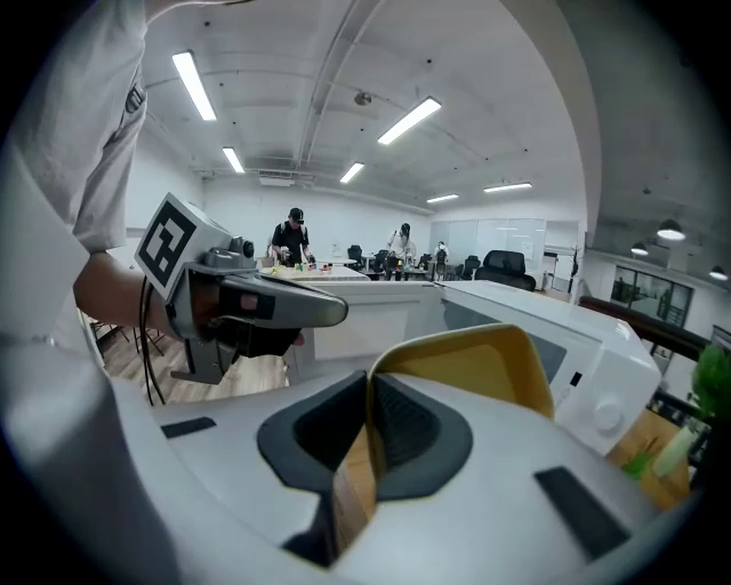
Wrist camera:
Based on this photo, what's the distance between the spot at <455, 278> and the container at <484, 361>? Answer in a sentence.
Answer:
My estimate is 5.37 metres.
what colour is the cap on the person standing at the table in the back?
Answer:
black
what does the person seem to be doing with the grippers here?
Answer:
they seem to be using hand-held grippers to move something into or out of an open white appliance.
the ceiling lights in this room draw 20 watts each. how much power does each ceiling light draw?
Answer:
each ceiling light draws 20 watts.
Compute the depth of the container at <484, 361> in camera coordinates. Answer in a sentence.
Answer:
It's about 0.14 metres away.
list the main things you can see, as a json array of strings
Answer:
["gripper jaws", "yellow container", "white appliance", "second hand-held gripper", "black and white marker", "person's arm", "people in the background", "office chairs", "table", "ceiling lights", "green plant"]
how far away is the spot at <455, 278> from the camera in this shot
Answer in a sentence.
Answer:
The depth is 4.90 metres.
